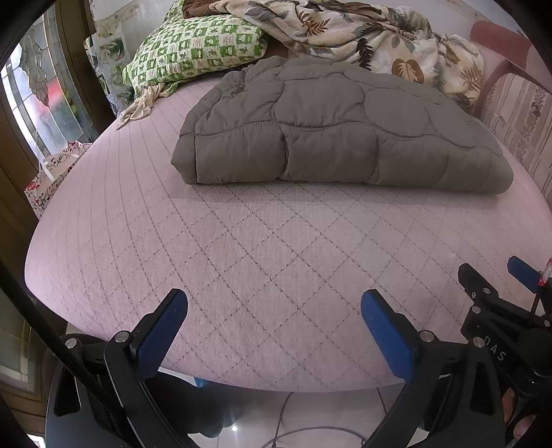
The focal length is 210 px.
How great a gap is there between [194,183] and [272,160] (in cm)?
10.6

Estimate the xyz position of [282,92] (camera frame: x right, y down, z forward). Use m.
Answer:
(0.009, -0.157, 0.205)

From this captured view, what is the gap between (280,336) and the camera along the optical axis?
0.518 feet

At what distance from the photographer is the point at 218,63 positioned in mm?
473

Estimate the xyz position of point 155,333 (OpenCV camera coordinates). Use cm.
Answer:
(-5.0, 4.4, 7.2)

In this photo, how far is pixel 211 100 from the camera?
254mm

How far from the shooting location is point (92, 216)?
0.809 feet

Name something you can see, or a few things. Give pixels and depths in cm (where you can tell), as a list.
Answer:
- pink quilted bed [262, 255]: 19.8 cm
- window [38, 93]
- grey-brown quilted puffer garment [331, 128]: 18.8 cm
- green checked pillow [197, 48]
- printed bag [52, 176]
- crumpled leaf-print blanket [366, 34]

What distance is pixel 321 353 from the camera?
0.486 feet

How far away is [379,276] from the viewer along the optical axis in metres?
0.178

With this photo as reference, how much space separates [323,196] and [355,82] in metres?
0.163

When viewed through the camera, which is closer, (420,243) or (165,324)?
(165,324)

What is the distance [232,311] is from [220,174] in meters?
0.142

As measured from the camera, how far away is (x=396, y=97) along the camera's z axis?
19.7 centimetres

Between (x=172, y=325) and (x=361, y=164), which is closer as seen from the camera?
(x=172, y=325)

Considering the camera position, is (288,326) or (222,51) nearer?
(288,326)

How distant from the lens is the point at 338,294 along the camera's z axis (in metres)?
0.173

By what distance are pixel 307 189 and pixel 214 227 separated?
11.7 cm
